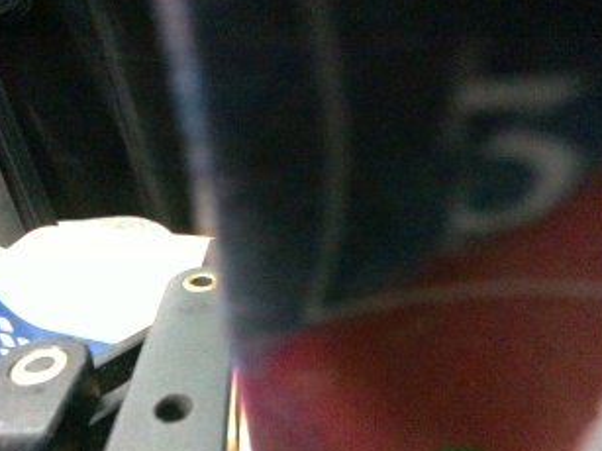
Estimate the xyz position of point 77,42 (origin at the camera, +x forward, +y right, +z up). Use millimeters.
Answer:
(1164, -629, 516)

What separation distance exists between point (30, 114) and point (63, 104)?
4.91 inches

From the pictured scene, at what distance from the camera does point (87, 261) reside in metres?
0.515

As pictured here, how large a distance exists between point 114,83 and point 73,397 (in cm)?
130.2

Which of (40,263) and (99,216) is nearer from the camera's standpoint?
(40,263)

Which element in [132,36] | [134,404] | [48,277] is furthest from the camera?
[132,36]

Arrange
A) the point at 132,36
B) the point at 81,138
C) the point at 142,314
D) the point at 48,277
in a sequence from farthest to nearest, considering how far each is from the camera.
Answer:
the point at 81,138 > the point at 132,36 > the point at 48,277 > the point at 142,314

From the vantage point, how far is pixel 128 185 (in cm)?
137.1

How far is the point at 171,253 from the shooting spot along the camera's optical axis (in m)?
0.519

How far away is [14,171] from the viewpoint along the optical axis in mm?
1267

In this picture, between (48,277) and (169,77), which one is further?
(169,77)

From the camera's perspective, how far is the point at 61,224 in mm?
1467

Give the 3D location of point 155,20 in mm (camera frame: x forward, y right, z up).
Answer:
(1084, -377, 532)

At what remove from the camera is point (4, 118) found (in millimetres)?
1221

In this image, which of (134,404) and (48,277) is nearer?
(134,404)

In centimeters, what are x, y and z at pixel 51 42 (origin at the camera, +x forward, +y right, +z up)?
(117.3, -70.8, 52.2)

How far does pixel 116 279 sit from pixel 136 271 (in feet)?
0.077

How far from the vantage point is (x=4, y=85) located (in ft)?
4.057

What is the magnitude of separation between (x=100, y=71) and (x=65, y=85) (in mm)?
132

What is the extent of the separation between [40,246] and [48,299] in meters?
0.134

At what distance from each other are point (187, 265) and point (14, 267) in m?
0.223

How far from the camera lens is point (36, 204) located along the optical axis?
1356 millimetres

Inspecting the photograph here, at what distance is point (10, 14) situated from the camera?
114.4 centimetres
